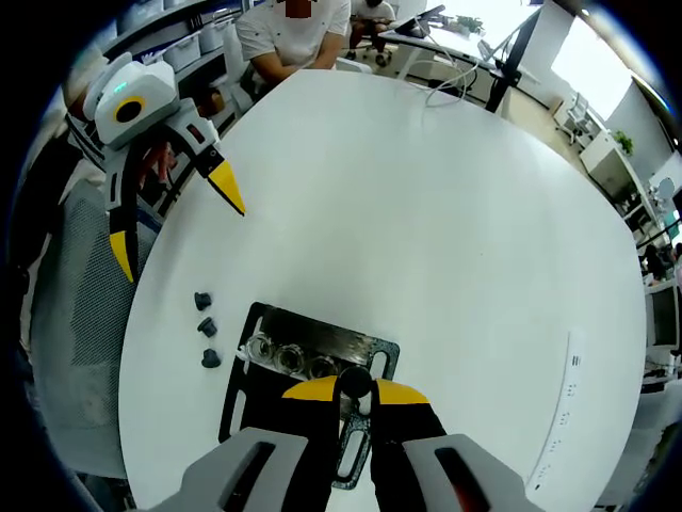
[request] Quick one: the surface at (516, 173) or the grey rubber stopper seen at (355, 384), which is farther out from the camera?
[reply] The surface at (516, 173) lies farther out.
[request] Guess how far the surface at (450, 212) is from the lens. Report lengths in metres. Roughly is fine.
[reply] About 0.24 metres from the camera.
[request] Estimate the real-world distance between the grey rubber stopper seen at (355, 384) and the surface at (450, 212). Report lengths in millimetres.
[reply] Looks like 211 millimetres.
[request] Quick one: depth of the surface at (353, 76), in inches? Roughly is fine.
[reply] That's 14 inches.
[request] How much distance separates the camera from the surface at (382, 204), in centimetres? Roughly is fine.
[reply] Close to 23 centimetres.
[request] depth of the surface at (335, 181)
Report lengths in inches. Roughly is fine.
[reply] About 10 inches from the camera.
